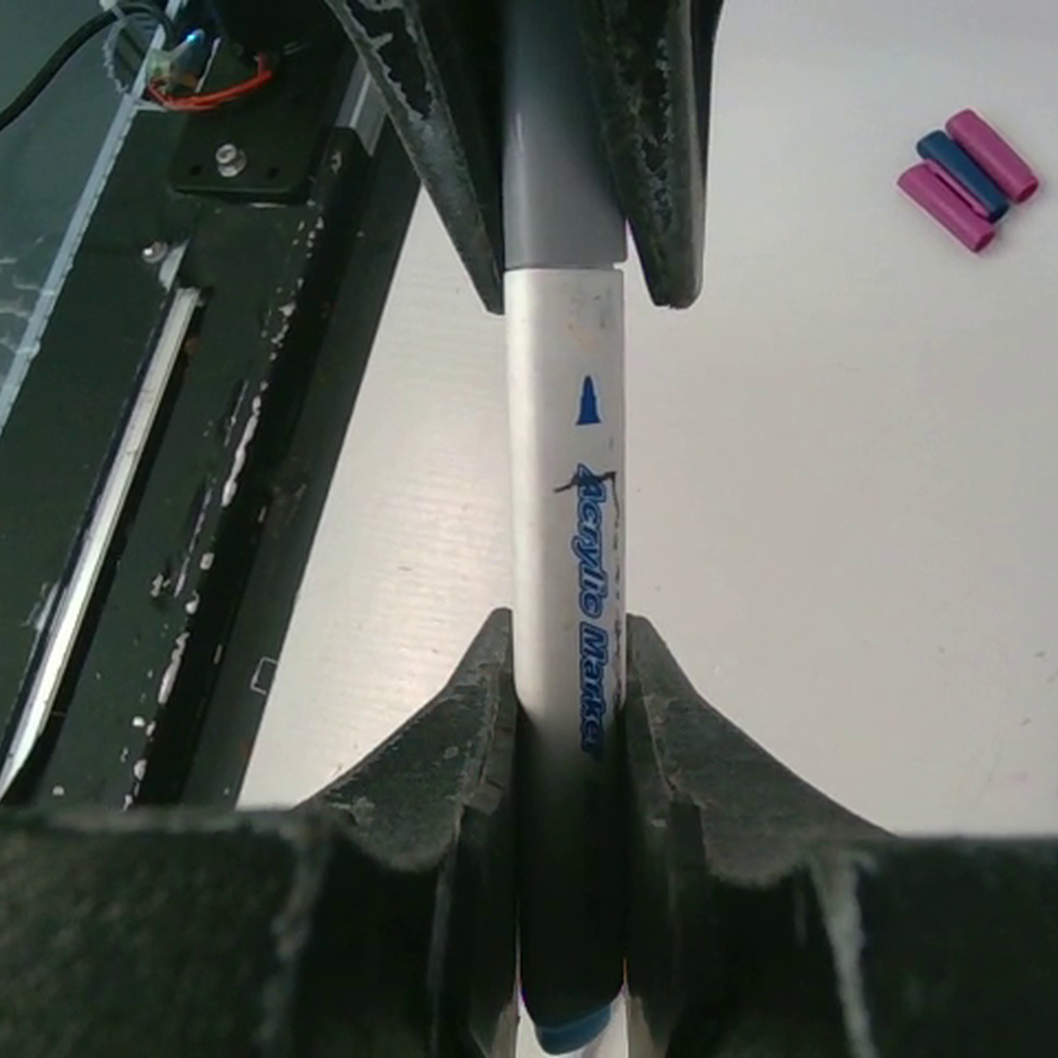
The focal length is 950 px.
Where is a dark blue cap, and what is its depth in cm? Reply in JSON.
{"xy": [940, 148], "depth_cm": 35.5}
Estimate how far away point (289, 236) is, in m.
0.414
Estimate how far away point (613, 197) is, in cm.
9.4
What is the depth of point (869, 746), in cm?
30.3
